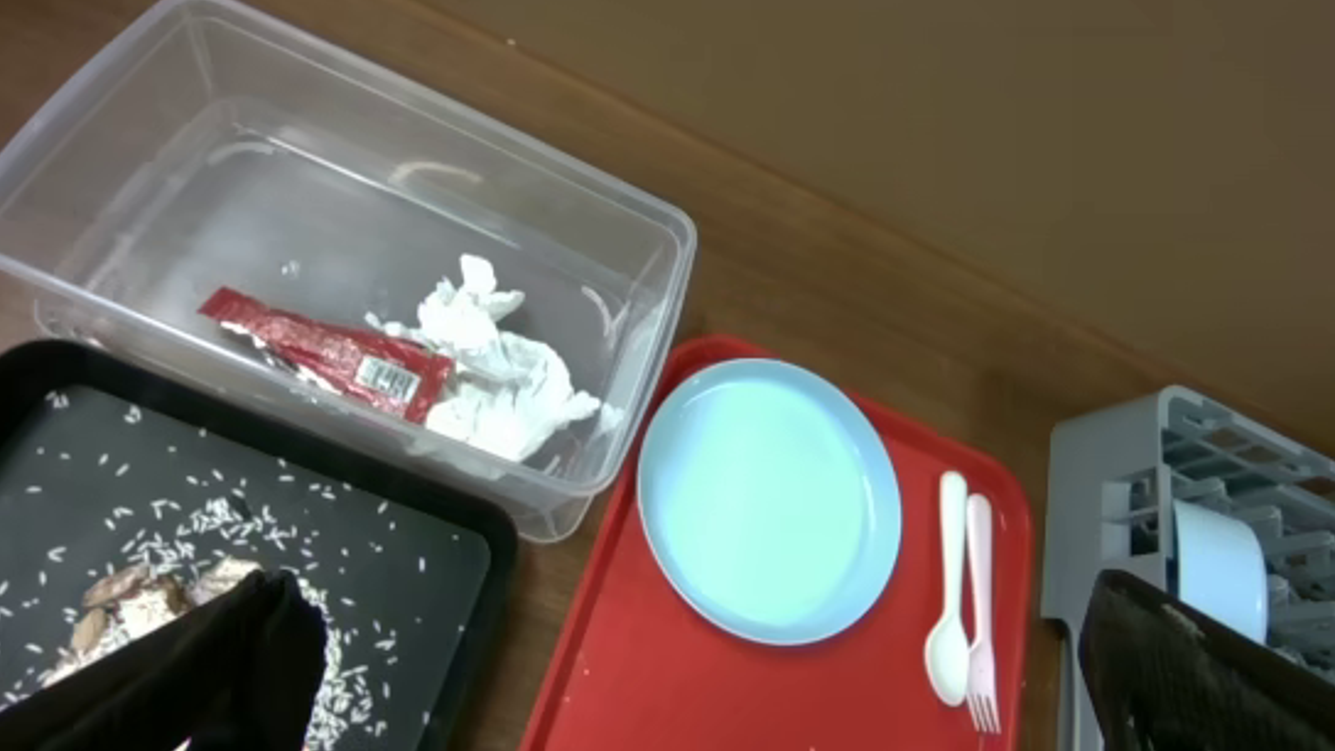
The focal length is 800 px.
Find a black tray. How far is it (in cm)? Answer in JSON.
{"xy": [23, 455], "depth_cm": 39.9}
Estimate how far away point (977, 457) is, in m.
0.585
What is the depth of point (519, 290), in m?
0.495
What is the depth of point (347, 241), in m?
0.501
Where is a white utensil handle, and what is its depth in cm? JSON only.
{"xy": [982, 523], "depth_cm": 57.1}
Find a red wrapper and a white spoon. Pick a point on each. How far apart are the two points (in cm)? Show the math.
Red wrapper: pixel (376, 366), depth ≈ 44.3 cm
White spoon: pixel (943, 644), depth ≈ 52.0 cm
Difference across the image ≈ 38.7 cm
Depth difference = 52.0 - 44.3 = 7.7 cm
Distance = sqrt(difference across the image^2 + depth difference^2) = sqrt(38.7^2 + 7.7^2) = 39.5 cm
